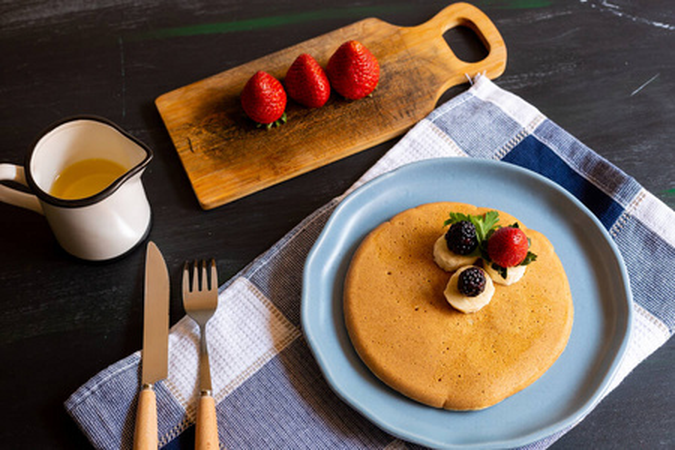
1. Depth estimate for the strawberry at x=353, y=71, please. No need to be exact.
Its depth is about 81 cm.
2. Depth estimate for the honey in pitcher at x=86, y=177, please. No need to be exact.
Its depth is about 75 cm.
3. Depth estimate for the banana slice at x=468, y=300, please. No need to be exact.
Its depth is about 70 cm.
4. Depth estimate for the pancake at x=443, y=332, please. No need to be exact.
Its depth is about 70 cm.
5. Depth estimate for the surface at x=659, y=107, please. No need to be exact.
Its depth is about 85 cm.
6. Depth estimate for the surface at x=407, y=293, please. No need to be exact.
Its depth is about 72 cm.
